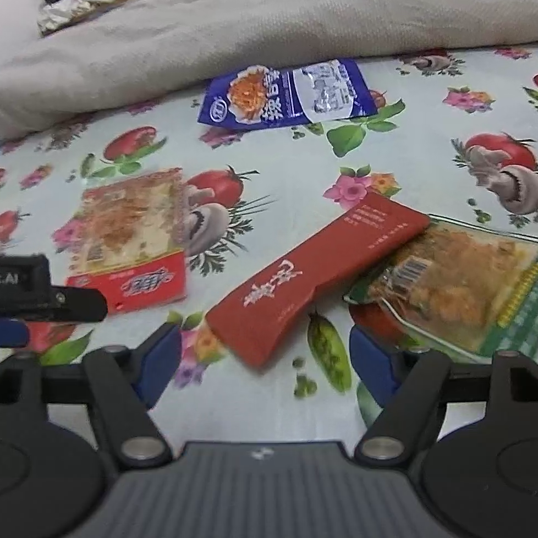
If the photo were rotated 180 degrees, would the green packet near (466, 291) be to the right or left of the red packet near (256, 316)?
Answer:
Left
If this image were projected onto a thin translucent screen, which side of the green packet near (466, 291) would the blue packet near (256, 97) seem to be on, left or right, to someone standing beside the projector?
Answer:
Left
